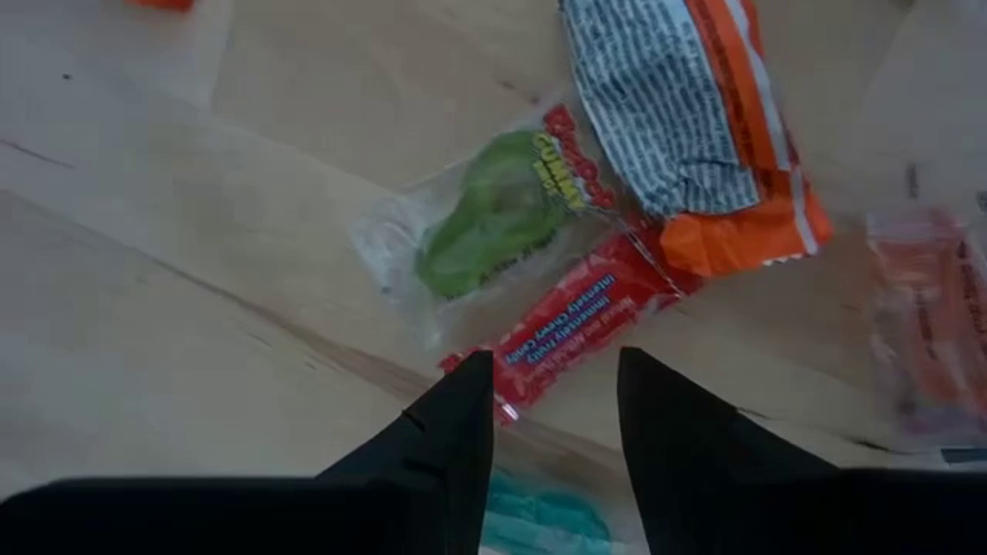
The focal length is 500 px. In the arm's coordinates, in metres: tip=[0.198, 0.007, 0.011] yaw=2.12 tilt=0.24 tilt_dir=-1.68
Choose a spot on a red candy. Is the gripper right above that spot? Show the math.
Red candy: pixel (579, 315)
Where the gripper would land: (552, 339)
Gap right in the image: about 0.006 m
Gap up in the image: about 0.007 m
Image right, in the arm's axes = (cos(yaw), sin(yaw)) = (cos(2.12), sin(2.12)) = (-0.522, 0.853)
Image up, in the arm's axes = (-sin(yaw), cos(yaw)) = (-0.853, -0.522)
Move = gap right * image right + gap up * image up = 0.006 * (-0.522, 0.853) + 0.007 * (-0.853, -0.522) = (-0.009, 0.001) m
New position = tip + move = (0.198, 0.007) + (-0.009, 0.001) = (0.189, 0.008) m
Length of the move = sqrt((-0.009)^2 + 0.001^2) = 0.009 m
Lined up (within 0.02 m)? 0.009 < 0.02, so yes
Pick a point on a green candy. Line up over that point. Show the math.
Green candy: pixel (494, 218)
Where the gripper would land: (552, 339)
Gap right in the image: about -0.016 m
Gap up in the image: about 0.030 m
Image right, in the arm's axes = (cos(yaw), sin(yaw)) = (cos(2.12), sin(2.12)) = (-0.522, 0.853)
Image up, in the arm's axes = (-sin(yaw), cos(yaw)) = (-0.853, -0.522)
Move = gap right * image right + gap up * image up = -0.016 * (-0.522, 0.853) + 0.030 * (-0.853, -0.522) = (-0.017, -0.029) m
New position = tip + move = (0.198, 0.007) + (-0.017, -0.029) = (0.181, -0.022) m
Length of the move = sqrt((-0.017)^2 + (-0.029)^2) = 0.034 m
Lined up to begin with (within 0.02 m)? 0.034 >= 0.02, so no
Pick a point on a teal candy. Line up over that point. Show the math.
Teal candy: pixel (532, 517)
Where the gripper would land: (552, 339)
Gap right in the image: about -0.003 m
Gap up in the image: about -0.047 m
Image right, in the arm's axes = (cos(yaw), sin(yaw)) = (cos(2.12), sin(2.12)) = (-0.522, 0.853)
Image up, in the arm's axes = (-sin(yaw), cos(yaw)) = (-0.853, -0.522)
Move = gap right * image right + gap up * image up = -0.003 * (-0.522, 0.853) + (-0.047) * (-0.853, -0.522) = (0.042, 0.022) m
New position = tip + move = (0.198, 0.007) + (0.042, 0.022) = (0.240, 0.029) m
Length of the move = sqrt(0.042^2 + 0.022^2) = 0.047 m
Lined up to begin with (within 0.02 m)? 0.047 >= 0.02, so no
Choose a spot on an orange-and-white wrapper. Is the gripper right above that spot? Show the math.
Orange-and-white wrapper: pixel (694, 124)
Where the gripper would land: (552, 339)
Gap right in the image: about 0.029 m
Gap up in the image: about 0.051 m
Image right, in the arm's axes = (cos(yaw), sin(yaw)) = (cos(2.12), sin(2.12)) = (-0.522, 0.853)
Image up, in the arm's axes = (-sin(yaw), cos(yaw)) = (-0.853, -0.522)
Move = gap right * image right + gap up * image up = 0.029 * (-0.522, 0.853) + 0.051 * (-0.853, -0.522) = (-0.059, -0.002) m
New position = tip + move = (0.198, 0.007) + (-0.059, -0.002) = (0.139, 0.005) m
Length of the move = sqrt((-0.059)^2 + (-0.002)^2) = 0.059 m
Lined up (within 0.02 m)? 0.059 >= 0.02, so no
